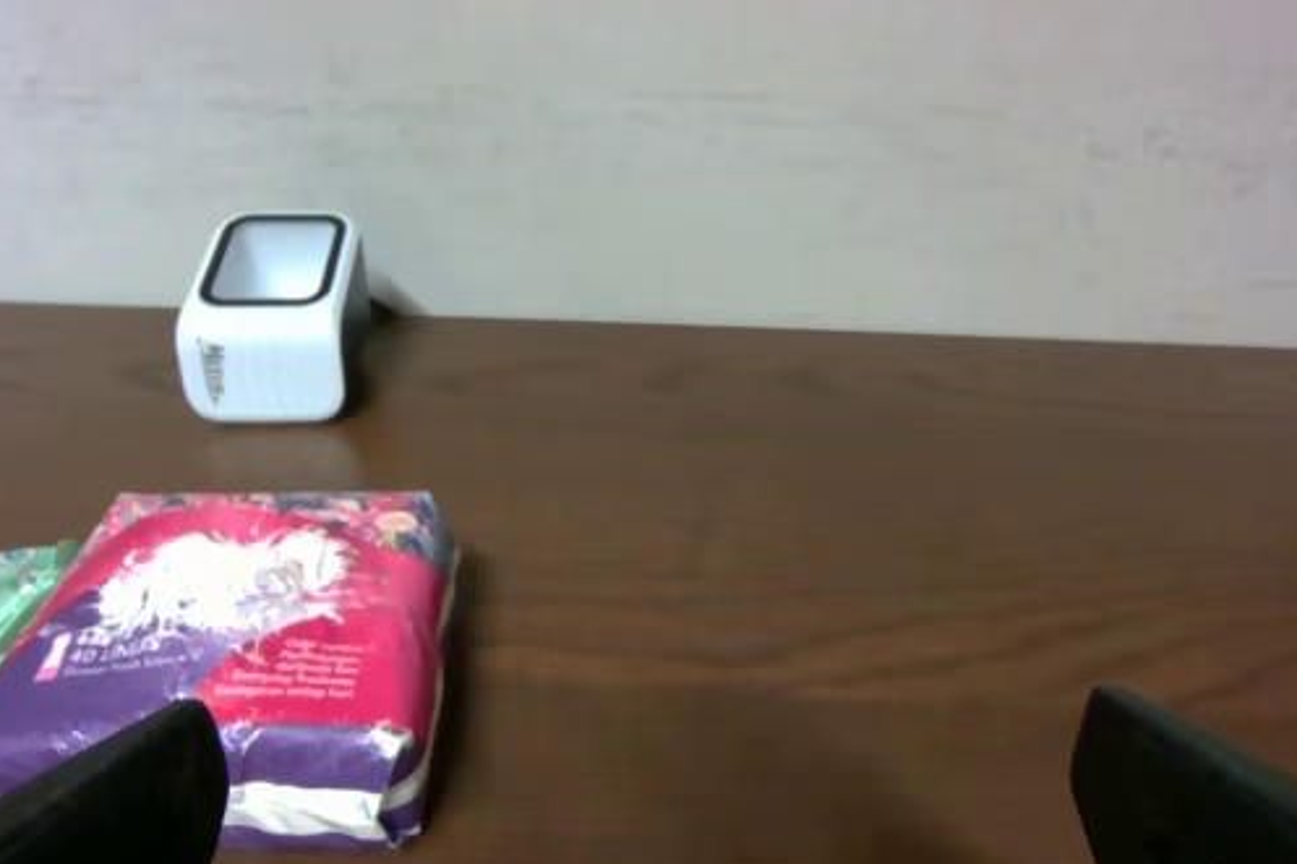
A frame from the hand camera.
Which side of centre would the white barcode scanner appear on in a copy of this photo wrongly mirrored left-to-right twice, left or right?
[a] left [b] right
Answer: [a]
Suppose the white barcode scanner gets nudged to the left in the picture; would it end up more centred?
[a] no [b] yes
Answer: [a]
